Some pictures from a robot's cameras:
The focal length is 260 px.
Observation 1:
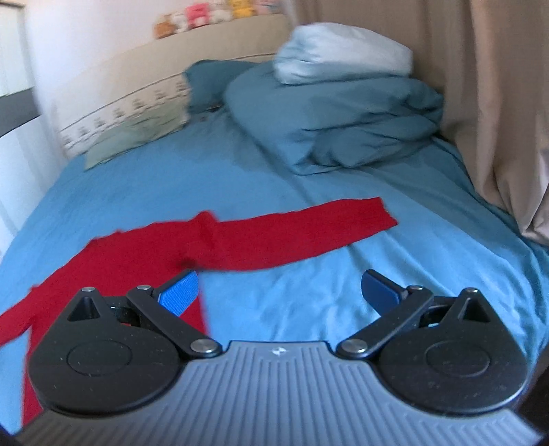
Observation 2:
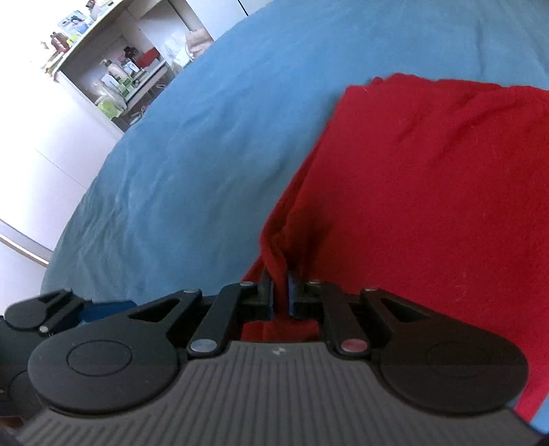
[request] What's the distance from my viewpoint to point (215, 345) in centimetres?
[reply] 5.8cm.
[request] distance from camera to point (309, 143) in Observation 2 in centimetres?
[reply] 24.3cm.
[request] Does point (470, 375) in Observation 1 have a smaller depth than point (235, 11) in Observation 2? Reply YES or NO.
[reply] YES.
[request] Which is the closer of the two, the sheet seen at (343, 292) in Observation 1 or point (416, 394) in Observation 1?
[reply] Point (416, 394) in Observation 1.
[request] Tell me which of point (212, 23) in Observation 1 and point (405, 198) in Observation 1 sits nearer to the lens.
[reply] Point (405, 198) in Observation 1.
